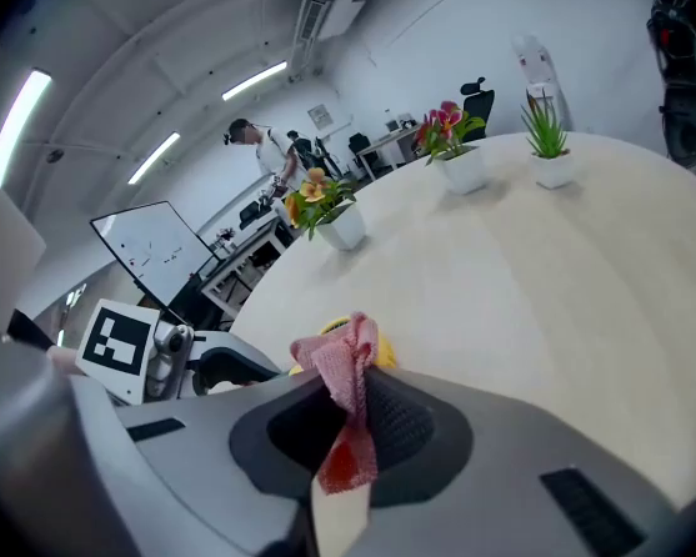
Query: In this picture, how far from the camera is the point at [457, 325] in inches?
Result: 5.9 inches
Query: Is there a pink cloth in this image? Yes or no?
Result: yes
